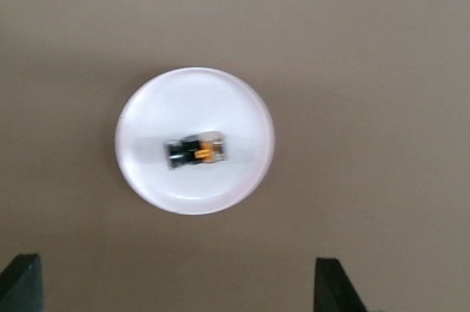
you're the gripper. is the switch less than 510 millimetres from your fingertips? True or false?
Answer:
True.
